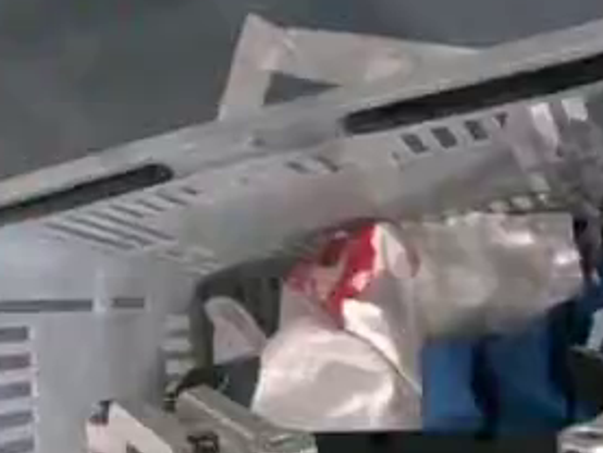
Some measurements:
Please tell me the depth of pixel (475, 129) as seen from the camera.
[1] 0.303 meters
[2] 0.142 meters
1
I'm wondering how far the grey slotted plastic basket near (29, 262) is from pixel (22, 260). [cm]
0.4 centimeters
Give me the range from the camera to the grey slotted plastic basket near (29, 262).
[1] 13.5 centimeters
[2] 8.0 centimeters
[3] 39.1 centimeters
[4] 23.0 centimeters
3
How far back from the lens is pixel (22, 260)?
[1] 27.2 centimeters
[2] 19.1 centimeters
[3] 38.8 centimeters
3
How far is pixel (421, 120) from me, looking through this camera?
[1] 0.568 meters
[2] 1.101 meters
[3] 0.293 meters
3
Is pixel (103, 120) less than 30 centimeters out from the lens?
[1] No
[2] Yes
1
